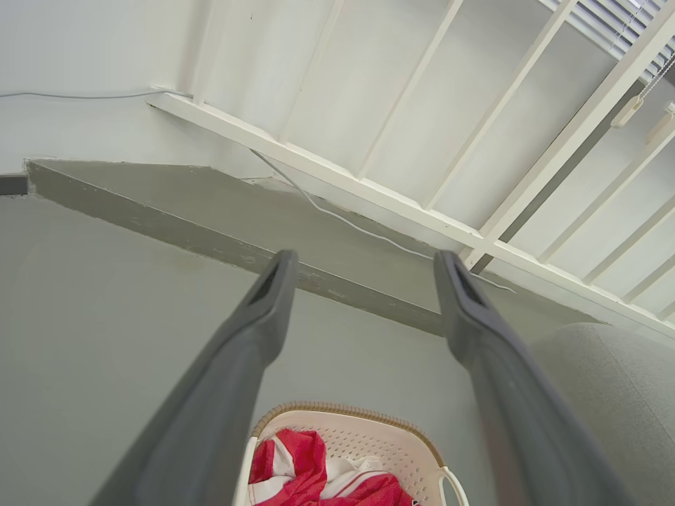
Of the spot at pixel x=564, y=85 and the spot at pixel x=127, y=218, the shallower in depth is the spot at pixel x=127, y=218.
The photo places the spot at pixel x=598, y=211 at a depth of 83.3 cm.
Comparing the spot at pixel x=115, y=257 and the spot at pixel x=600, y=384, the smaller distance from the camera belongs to the spot at pixel x=600, y=384.
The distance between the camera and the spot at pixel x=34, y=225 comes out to 62.7 cm.
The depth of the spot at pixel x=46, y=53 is 52.9 cm.
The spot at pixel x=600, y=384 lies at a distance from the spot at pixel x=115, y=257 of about 89.7 cm.
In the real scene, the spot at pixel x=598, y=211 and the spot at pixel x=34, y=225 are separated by 124.1 cm, point to point.
